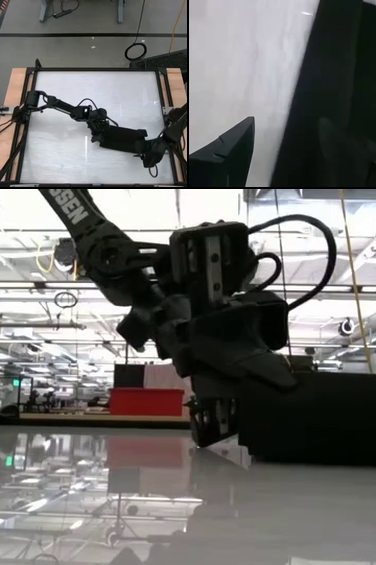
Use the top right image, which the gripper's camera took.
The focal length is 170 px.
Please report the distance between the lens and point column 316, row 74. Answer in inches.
7.7
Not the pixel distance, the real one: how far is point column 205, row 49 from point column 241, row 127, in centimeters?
15.2
